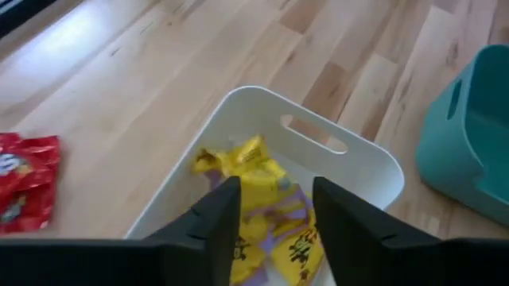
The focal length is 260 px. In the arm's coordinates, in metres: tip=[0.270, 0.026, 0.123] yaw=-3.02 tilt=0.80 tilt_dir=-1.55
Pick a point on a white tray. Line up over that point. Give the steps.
White tray: at (363, 169)
Spot straight below the gripper: (258, 222)
Offset right in the image ≈ 0.082 m
Offset up in the image ≈ 0.040 m
Image right, in the arm's axes = (cos(yaw), sin(yaw)) = (cos(-3.02), sin(-3.02)) = (-0.993, -0.121)
Image up, in the arm's axes = (-sin(yaw), cos(yaw)) = (0.121, -0.993)
Move = offset right · image right + offset up · image up = 0.082 · (-0.993, -0.121) + 0.040 · (0.121, -0.993) = (-0.077, -0.050) m
Target = tip + move = (0.270, 0.026) + (-0.077, -0.050) = (0.193, -0.024) m
Distance to move = √((-0.077)² + (-0.050)²) = 0.092 m
Lined up already (within 0.02 m)? 0.092 ≥ 0.02, so no
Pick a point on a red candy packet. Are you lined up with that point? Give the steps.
Red candy packet: at (29, 155)
Spot straight below the gripper: (258, 222)
Offset right in the image ≈ -0.194 m
Offset up in the image ≈ 0.056 m
Image right, in the arm's axes = (cos(yaw), sin(yaw)) = (cos(-3.02), sin(-3.02)) = (-0.993, -0.121)
Image up, in the arm's axes = (-sin(yaw), cos(yaw)) = (0.121, -0.993)
Move = offset right · image right + offset up · image up = -0.194 · (-0.993, -0.121) + 0.056 · (0.121, -0.993) = (0.199, -0.032) m
Target = tip + move = (0.270, 0.026) + (0.199, -0.032) = (0.469, -0.006) m
Distance to move = √(0.199² + (-0.032)²) = 0.202 m
Lined up (within 0.02 m)? 0.202 ≥ 0.02, so no
